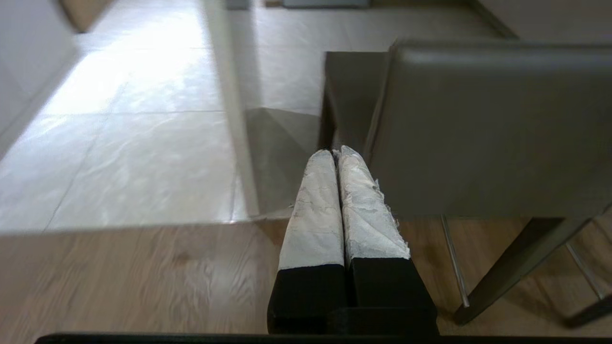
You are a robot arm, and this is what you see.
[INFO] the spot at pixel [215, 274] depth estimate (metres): 0.942
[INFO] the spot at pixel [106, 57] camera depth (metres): 1.711
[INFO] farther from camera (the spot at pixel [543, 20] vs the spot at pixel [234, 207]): spot at pixel [543, 20]
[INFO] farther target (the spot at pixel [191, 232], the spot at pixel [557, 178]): spot at pixel [191, 232]
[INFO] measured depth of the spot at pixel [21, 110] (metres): 1.312
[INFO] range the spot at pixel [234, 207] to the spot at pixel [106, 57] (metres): 1.317
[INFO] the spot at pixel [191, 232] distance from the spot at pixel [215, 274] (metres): 0.174
